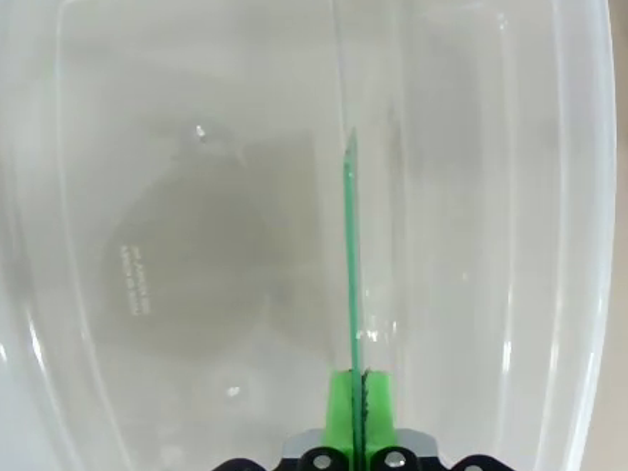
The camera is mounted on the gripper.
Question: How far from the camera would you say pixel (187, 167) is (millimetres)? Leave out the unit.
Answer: 196

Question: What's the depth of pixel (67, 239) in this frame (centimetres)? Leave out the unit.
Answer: 18.9

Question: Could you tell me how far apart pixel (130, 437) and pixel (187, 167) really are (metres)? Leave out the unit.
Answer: 0.124

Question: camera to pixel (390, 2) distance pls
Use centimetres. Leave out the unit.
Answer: 20.0

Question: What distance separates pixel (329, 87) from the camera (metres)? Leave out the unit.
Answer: 0.203

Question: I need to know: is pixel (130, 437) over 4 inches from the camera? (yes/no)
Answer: Yes.

